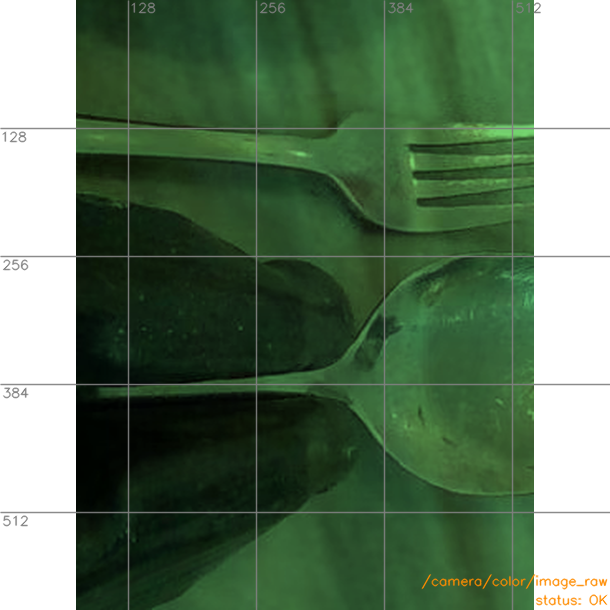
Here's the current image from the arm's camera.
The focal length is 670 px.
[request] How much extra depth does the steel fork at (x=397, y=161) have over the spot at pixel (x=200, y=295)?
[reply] 4.9 cm
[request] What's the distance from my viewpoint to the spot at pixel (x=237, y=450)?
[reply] 7.1 cm
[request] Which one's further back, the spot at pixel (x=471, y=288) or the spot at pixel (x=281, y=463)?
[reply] the spot at pixel (x=471, y=288)
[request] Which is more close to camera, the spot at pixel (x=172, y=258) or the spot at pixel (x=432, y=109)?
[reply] the spot at pixel (x=172, y=258)
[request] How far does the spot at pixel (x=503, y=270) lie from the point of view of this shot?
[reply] 12.1 cm
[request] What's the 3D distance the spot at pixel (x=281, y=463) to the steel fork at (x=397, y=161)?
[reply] 6.0 cm
